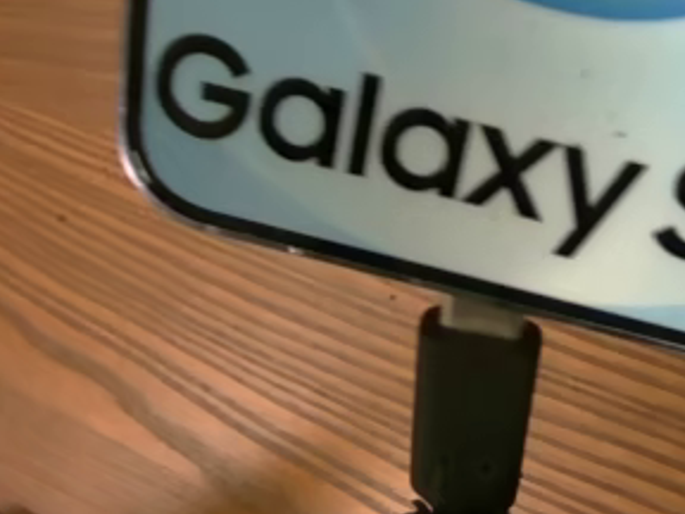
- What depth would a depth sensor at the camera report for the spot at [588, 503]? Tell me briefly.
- Approximately 27.4 centimetres.
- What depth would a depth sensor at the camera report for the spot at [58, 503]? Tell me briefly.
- Approximately 43.7 centimetres.
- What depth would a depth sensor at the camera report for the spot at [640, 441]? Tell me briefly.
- Approximately 26.3 centimetres.
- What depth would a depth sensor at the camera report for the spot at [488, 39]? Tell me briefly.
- Approximately 6.0 centimetres.
